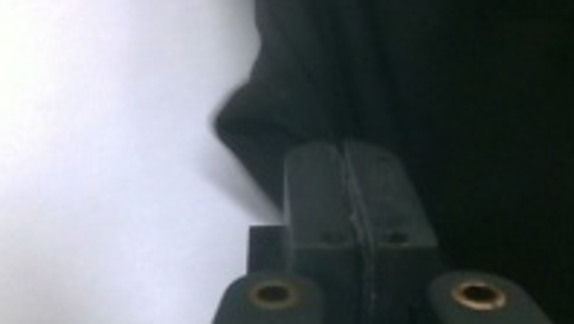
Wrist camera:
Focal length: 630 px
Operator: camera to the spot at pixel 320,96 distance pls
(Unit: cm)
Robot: I'd say 15cm.
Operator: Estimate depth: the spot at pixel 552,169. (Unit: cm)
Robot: Approximately 14cm.
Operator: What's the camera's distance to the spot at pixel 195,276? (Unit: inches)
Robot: Maybe 5in.
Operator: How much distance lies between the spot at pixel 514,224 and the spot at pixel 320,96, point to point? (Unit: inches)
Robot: The distance is about 2in.
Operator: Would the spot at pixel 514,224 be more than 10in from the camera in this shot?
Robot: No.
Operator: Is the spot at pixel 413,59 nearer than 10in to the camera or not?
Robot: Yes.
